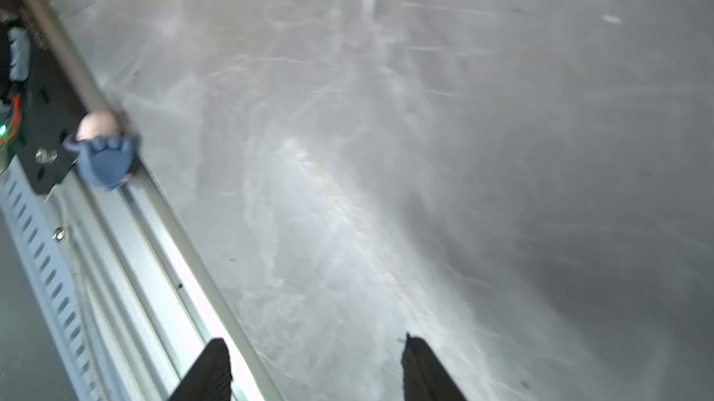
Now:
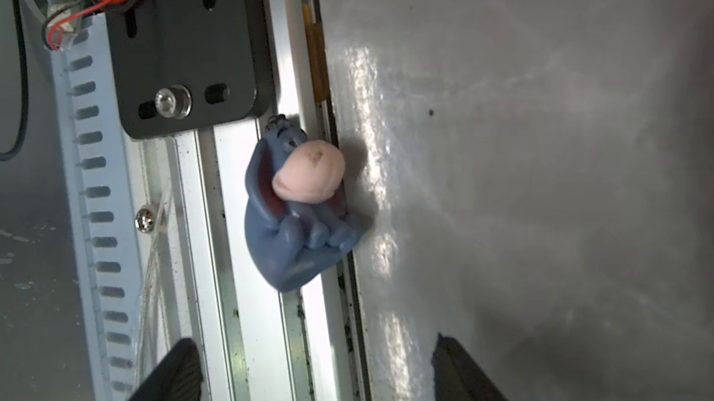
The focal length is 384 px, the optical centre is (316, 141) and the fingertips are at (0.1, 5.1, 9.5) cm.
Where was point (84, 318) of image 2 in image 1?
[47, 324]
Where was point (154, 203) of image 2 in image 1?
[62, 223]
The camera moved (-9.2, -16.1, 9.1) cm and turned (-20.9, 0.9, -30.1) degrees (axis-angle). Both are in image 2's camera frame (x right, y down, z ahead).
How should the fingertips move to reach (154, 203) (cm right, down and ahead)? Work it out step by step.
Same point in image 1: (62, 223)
Lens distortion: small
With the camera's turn undone = (62, 223) rotated by (20.9, -0.9, 30.1) degrees = (70, -62)
Parallax in y = -62 - 203 = -265 px
Pixels from centre = -62 - 141 = -203 px
Depth = (focal length × move down - pixels from centre × move ahead) / parallax = (384 × (-16.1) - (-203) × 9.1) / (-265) = (-6182.4 - (-1847.3)) / (-265) = -4335.1 / (-265) = 16.4 cm
Right of the camera = (x - centre x) × depth / focal length = (154 - 316) × 16.4 / 384 = -6.9 cm
Down from the camera = (y - centre y) × depth / focal length = (203 - 141) × 16.4 / 384 = 2.6 cm
Offset = (right, down, depth) - fingertips = (-6.9, 2.6, 16.4) - (0.1, 5.1, 9.5) = (-7.0, -2.5, 6.9) cm
Would the fingertips close on that exact spot? no
